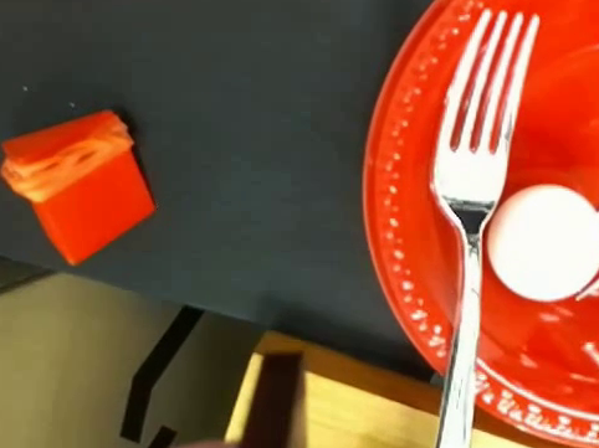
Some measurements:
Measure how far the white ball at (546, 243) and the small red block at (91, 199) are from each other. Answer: About 15.9 cm, straight-line.
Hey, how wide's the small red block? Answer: Roughly 4.4 cm.
